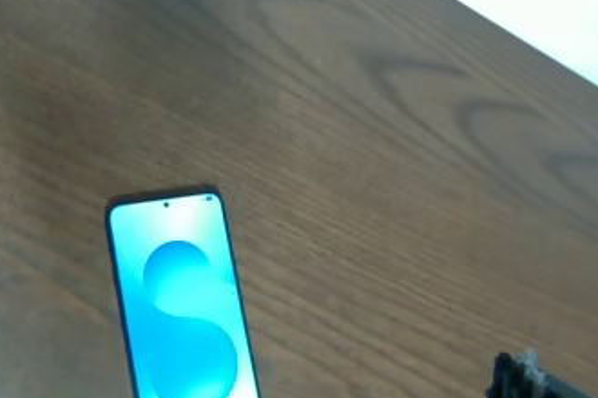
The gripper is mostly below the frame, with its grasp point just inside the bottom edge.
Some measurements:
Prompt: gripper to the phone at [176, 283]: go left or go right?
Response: left

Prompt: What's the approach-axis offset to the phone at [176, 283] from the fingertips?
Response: 0.220 metres

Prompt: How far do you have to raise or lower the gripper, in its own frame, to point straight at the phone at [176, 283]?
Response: 0.134 metres down

